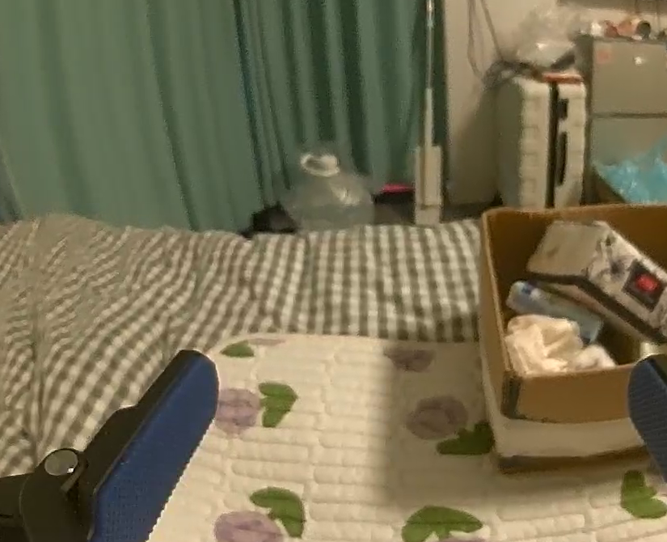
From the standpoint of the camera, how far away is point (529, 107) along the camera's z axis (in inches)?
63.69

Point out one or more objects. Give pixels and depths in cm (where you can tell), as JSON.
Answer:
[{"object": "small fridge", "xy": [634, 94], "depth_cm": 154.7}, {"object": "red label", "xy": [649, 283], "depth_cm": 31.1}, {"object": "grey checked bedspread", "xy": [141, 288], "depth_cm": 56.0}, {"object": "bluish packet", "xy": [545, 304], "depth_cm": 34.2}, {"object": "water jug", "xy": [331, 191]}]

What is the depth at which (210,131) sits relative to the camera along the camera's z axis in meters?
1.838

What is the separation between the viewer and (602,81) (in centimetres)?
154.6

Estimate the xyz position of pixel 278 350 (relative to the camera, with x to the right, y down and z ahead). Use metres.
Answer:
(-0.050, 0.071, 0.444)

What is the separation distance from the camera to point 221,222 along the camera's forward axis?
76.76 inches

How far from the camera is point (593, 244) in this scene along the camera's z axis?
1.018ft

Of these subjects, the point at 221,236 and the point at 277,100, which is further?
the point at 277,100

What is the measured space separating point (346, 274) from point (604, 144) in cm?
157.4

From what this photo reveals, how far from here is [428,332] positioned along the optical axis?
1.507 ft

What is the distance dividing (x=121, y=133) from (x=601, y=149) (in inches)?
65.83

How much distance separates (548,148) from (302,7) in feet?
4.037

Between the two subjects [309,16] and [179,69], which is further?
[309,16]

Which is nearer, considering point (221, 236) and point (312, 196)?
point (221, 236)

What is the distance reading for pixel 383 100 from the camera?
2169 millimetres

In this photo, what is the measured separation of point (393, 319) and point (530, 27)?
178.4 centimetres

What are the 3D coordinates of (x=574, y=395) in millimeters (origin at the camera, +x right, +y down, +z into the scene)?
(135, 75, 257)

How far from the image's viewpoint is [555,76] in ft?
5.192
